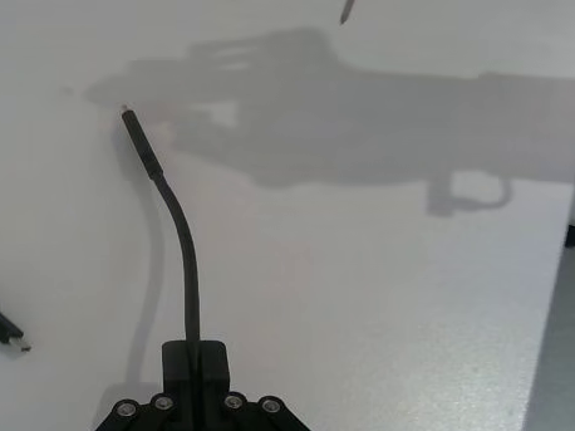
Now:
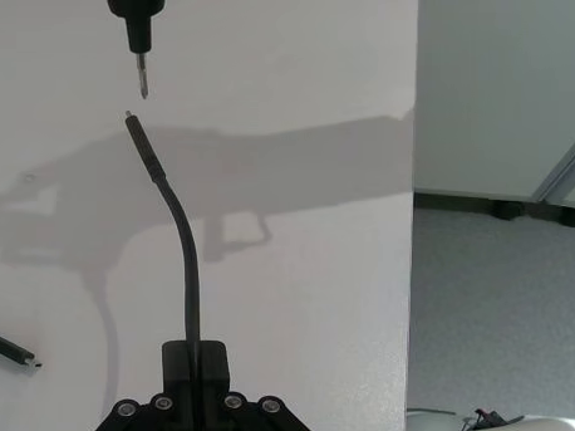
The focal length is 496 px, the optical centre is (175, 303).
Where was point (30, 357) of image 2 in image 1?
[17, 336]
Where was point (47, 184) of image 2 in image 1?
[85, 104]
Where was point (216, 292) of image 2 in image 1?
[275, 295]
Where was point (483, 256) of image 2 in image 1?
hidden
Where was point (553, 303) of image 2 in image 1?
out of view
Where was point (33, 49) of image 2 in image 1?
out of view
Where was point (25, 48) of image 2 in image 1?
out of view
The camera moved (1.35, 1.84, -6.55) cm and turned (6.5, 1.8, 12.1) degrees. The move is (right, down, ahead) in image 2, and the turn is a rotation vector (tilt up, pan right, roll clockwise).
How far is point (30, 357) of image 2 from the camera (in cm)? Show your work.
Same point in image 1: (17, 336)
Lens distortion: small
Without the rotation = (17, 336) rotated by (-6.5, -1.8, -12.1) degrees = (14, 429)
Parallax in y = 429 - 357 = 72 px
Pixels from centre = 429 - 303 = 126 px
Depth = (focal length · move down - pixels from centre · move ahead) / parallax = (496 · 1.84 - 126 · (-6.55)) / 72 = (912.64 - (-825.3)) / 72 = 1737.94 / 72 = 24.1 cm
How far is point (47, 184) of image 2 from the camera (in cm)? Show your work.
Same point in image 1: (85, 104)
Lens distortion: small
Without the rotation = (85, 104) rotated by (-6.5, -1.8, -12.1) degrees = (39, 189)
Parallax in x = 39 - 47 = -8 px, too small to triangulate
Depth by eye ≈ 31.4 cm
